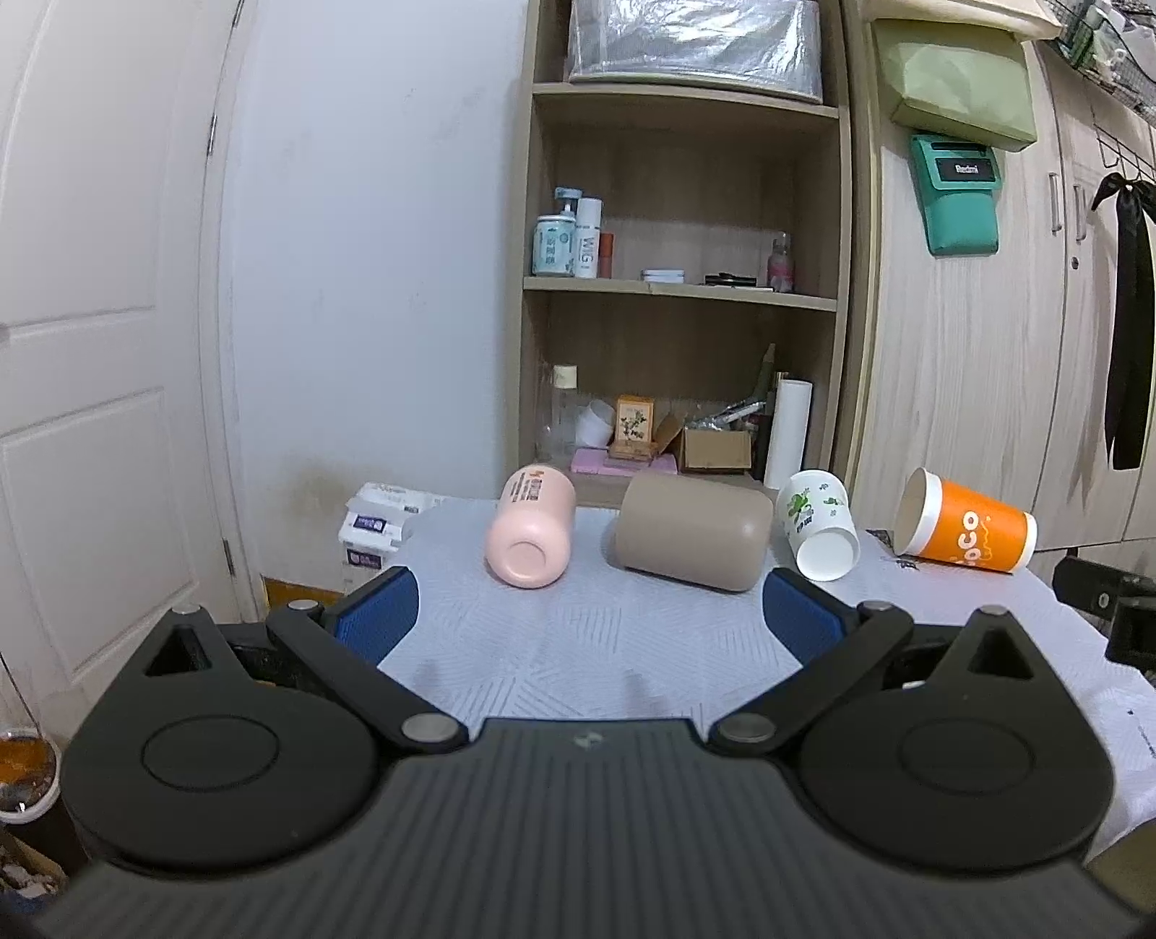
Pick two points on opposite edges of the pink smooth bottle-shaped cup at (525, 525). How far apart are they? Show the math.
True span ~ 5.7 cm
Opposite edges: (491, 522), (572, 530)
Span in the image = sqrt((572 - 491)**2 + (530 - 522)**2) = 81 px
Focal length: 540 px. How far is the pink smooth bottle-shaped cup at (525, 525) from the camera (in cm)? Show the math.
Depth = focal length * true span / span in the image = 540 * 5.7 / 81 = 38.0 cm
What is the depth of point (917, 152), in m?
0.554
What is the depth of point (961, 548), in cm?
39.1
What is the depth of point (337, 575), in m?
1.345
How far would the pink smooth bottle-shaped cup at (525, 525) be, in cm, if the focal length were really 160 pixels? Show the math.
Depth = focal length * true span / span in the image = 160 * 5.7 / 81 = 11.3 cm
